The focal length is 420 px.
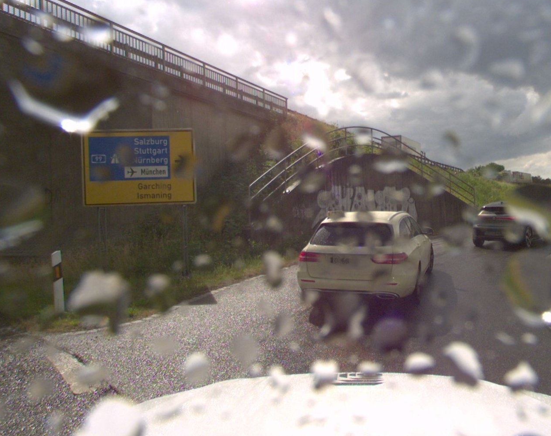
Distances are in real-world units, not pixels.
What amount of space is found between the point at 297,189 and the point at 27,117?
34.8 feet

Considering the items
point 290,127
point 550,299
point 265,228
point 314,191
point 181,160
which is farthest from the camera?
point 290,127

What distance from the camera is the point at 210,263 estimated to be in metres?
11.0

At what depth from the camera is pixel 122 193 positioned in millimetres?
10732

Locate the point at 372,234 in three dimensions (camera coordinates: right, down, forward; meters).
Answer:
(1.44, 0.24, 5.95)

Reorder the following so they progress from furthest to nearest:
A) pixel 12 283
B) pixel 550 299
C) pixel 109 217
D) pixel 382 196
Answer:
pixel 382 196
pixel 109 217
pixel 12 283
pixel 550 299

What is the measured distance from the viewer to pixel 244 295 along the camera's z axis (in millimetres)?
7835

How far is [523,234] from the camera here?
1198cm

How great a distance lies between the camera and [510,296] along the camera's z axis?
6.47 m

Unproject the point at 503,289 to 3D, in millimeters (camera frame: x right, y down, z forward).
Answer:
(4175, 1289, 7131)

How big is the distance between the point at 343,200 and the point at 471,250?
6.06m

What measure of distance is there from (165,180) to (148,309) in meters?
4.16

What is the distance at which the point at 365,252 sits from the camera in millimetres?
5839

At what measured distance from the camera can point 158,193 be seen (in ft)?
35.1

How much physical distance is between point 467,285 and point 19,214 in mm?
19145

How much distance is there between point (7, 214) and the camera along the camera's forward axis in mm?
20509

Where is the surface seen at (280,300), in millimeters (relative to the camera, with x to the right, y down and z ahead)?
(136, 1381, 7229)

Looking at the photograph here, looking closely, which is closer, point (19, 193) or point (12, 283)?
point (12, 283)

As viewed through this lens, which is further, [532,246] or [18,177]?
[18,177]

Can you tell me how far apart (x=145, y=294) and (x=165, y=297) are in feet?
3.05

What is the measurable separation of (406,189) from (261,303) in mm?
14613

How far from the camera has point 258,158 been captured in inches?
705
